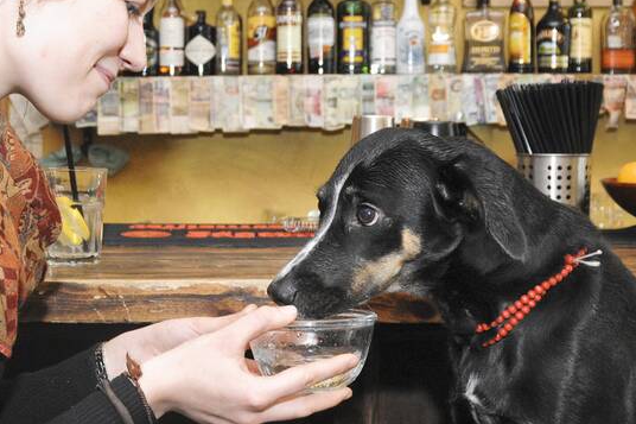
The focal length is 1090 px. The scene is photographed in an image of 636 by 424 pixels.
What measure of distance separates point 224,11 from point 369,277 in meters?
2.56

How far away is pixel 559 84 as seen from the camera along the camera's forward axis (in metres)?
2.17

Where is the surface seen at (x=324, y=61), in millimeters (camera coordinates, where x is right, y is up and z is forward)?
(20, 505, 3674)

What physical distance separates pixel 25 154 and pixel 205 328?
0.28m

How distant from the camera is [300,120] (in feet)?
11.6

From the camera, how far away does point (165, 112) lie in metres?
3.54

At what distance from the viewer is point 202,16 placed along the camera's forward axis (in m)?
3.69

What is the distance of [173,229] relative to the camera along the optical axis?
96.7 inches

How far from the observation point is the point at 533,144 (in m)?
2.26

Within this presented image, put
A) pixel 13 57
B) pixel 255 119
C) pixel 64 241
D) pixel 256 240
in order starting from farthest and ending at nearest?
pixel 255 119 → pixel 256 240 → pixel 64 241 → pixel 13 57

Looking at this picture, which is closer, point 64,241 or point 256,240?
point 64,241

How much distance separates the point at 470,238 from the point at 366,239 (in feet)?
0.43

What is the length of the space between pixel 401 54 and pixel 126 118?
0.95m

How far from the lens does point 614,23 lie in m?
3.87

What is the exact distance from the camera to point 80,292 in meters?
1.51

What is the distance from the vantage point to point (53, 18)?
111 centimetres

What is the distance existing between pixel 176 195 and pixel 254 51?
27.6 inches

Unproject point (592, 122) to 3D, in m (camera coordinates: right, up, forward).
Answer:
(0.54, 0.18, 2.21)

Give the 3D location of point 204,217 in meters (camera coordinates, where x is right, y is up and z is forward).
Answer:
(-0.43, -0.02, 4.11)

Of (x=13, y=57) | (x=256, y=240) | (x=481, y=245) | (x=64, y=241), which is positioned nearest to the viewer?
(x=13, y=57)

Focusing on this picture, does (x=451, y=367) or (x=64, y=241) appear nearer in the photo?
(x=451, y=367)

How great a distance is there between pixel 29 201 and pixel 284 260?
693 mm

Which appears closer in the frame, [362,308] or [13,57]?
[13,57]
